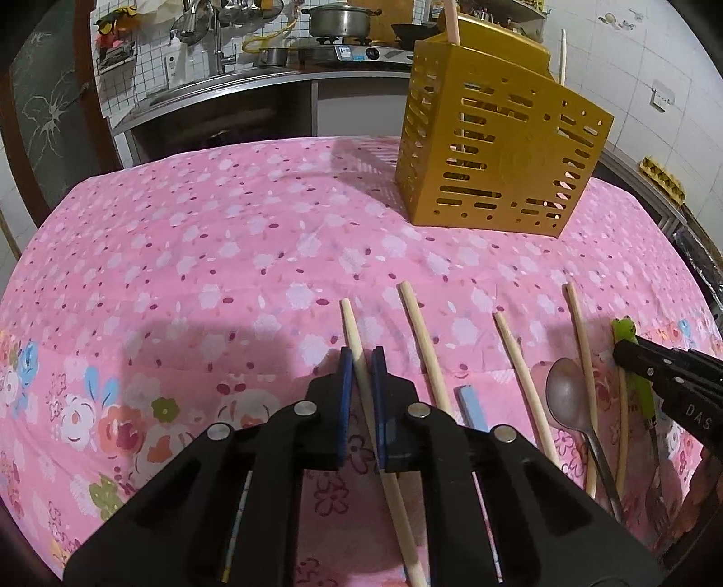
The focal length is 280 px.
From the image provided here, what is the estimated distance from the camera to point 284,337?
13.3 cm

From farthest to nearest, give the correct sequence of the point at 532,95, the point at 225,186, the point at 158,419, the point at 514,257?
the point at 225,186 > the point at 514,257 > the point at 532,95 > the point at 158,419

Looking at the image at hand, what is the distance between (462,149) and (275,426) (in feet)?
0.576

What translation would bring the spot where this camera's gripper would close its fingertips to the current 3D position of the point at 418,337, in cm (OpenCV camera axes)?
(2.9, -0.9, 0.7)

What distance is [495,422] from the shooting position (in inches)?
4.38

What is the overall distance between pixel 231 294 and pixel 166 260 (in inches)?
2.62

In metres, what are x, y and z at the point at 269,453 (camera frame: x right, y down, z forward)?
(-0.023, 0.042, 0.058)

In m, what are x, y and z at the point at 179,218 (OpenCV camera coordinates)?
(-0.147, -0.056, 0.187)

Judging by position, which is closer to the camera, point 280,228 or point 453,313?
point 453,313

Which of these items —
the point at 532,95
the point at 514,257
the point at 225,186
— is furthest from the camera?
the point at 225,186

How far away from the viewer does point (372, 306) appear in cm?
14.9

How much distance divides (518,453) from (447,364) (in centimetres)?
7.5

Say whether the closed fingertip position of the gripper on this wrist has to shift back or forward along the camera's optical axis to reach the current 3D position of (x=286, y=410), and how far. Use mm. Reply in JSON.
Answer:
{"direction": "back", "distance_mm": 52}

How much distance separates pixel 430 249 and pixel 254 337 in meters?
0.122

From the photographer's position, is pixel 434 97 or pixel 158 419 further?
pixel 434 97

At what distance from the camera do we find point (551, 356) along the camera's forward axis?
5.27 inches

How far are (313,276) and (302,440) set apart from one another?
102 millimetres

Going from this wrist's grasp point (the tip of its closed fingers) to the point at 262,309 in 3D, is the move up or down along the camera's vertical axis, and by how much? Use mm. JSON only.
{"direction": "up", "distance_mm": 23}

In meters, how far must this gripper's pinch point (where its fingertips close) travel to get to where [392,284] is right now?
0.050

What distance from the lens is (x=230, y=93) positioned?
0.573 m

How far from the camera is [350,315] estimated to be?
0.143 metres

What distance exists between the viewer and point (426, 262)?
0.566ft

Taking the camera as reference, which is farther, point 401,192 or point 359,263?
point 401,192

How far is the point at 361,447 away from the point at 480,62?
20.2 centimetres

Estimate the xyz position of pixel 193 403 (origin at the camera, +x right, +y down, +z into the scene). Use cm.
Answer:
(-7.8, 5.4, 10.5)

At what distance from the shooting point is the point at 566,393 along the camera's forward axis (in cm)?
11.6

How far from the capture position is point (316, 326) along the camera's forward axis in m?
0.139
